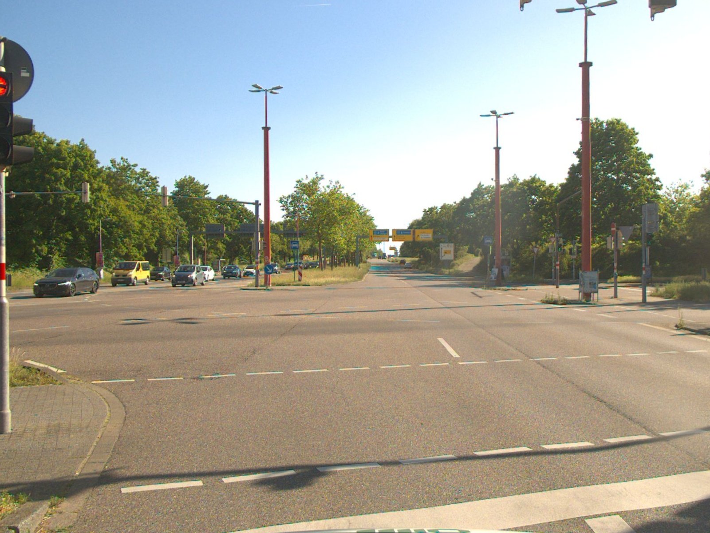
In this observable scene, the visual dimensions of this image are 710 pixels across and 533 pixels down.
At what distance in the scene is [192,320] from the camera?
1975 centimetres

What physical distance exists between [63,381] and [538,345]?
876 centimetres

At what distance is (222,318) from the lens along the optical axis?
20.5m

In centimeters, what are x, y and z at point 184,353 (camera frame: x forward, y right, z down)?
(1273, -300, 146)

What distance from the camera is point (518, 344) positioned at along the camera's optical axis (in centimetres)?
1403

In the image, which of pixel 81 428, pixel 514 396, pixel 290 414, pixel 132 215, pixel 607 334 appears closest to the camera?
pixel 81 428

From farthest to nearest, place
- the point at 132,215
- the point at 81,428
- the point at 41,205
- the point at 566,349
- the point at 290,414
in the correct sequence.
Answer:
the point at 132,215 → the point at 41,205 → the point at 566,349 → the point at 290,414 → the point at 81,428

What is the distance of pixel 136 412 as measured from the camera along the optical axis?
7.77 meters

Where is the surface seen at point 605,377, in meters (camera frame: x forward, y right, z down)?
(10.19, 3.59, 1.52)

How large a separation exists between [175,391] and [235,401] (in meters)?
1.09

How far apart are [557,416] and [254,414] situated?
3194mm

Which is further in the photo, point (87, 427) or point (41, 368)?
point (41, 368)

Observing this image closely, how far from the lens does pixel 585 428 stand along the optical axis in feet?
22.6

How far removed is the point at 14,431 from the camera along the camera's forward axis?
22.1 ft

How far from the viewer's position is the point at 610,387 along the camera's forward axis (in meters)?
9.25

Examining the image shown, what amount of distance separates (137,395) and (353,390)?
8.62ft

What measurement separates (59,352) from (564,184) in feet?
206

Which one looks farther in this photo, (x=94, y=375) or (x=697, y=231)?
(x=697, y=231)

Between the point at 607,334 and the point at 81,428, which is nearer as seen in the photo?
the point at 81,428

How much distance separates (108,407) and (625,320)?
50.8ft

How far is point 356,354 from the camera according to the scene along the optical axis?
12550 millimetres

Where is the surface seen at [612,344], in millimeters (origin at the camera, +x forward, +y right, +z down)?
(14347, 5207, 1494)

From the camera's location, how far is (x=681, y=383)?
965cm
